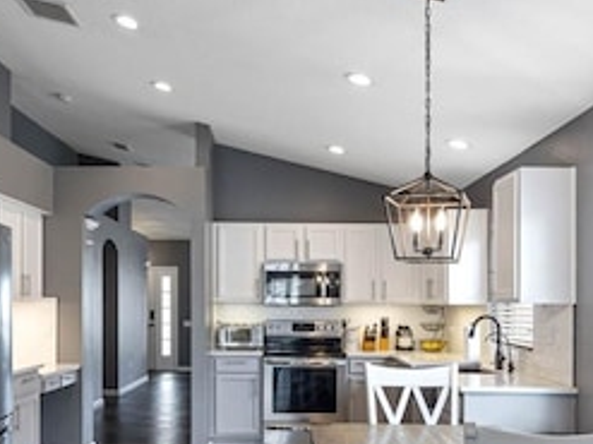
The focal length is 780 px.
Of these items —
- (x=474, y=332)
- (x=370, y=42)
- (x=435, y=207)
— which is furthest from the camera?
(x=474, y=332)

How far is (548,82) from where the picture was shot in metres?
4.03

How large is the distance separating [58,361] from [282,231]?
2.39 meters

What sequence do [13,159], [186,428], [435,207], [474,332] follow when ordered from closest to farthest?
[435,207] < [13,159] < [474,332] < [186,428]

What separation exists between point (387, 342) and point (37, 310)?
328 centimetres

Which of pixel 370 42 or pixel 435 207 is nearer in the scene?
pixel 435 207

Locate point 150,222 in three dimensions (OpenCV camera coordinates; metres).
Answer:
(-2.28, 0.03, 11.98)

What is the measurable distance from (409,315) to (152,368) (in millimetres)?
7856

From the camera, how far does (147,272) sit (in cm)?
1366

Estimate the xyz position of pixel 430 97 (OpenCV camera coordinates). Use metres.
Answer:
(0.77, -0.71, 4.63)

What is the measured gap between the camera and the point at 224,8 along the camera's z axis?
12.8 feet

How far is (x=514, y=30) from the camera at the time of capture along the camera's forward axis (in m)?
3.44

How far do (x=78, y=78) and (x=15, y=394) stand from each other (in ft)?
7.77

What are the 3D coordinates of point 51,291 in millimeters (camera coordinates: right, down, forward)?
(-2095, 605, 6523)

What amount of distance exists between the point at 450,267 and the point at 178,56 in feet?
9.79

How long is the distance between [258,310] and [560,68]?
4493mm

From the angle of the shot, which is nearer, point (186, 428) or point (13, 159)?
point (13, 159)

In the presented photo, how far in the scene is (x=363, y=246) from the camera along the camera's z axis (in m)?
7.45

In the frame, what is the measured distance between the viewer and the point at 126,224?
11288 mm

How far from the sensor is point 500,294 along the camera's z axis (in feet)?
15.9

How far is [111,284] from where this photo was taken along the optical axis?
11516mm

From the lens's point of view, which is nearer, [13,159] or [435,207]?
[435,207]

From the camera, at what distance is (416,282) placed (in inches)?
292
